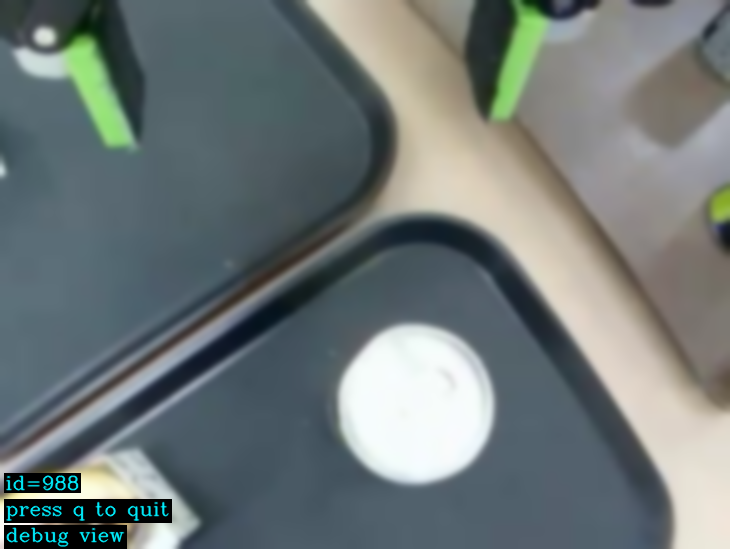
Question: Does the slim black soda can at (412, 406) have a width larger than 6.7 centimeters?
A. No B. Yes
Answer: A

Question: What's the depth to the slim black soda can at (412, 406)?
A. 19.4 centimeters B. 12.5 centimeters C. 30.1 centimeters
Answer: A

